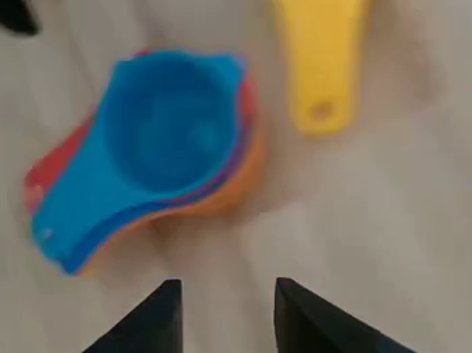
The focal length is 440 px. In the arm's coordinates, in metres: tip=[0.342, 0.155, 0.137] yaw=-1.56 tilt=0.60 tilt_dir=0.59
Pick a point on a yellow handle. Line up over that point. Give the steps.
Yellow handle: pixel (322, 0)
Going straight down, the gripper lands at: (301, 288)
Gap right in the picture ≈ 0.020 m
Gap up in the picture ≈ 0.149 m
Picture right, in the arm's axes = (cos(yaw), sin(yaw)) = (cos(-1.56), sin(-1.56)) = (0.011, -1.000)
Picture up, in the arm's axes = (-sin(yaw), cos(yaw)) = (1.000, 0.011)
Move = gap right × picture right + gap up × picture up = 0.020 × (0.011, -1.000) + 0.149 × (1.000, 0.011) = (0.149, -0.018) m
Target = tip + move = (0.342, 0.155) + (0.149, -0.018) = (0.491, 0.137) m
Distance to move = √(0.149² + (-0.018)²) = 0.150 m
Lined up before the move (within 0.02 m)? 0.150 ≥ 0.02, so no
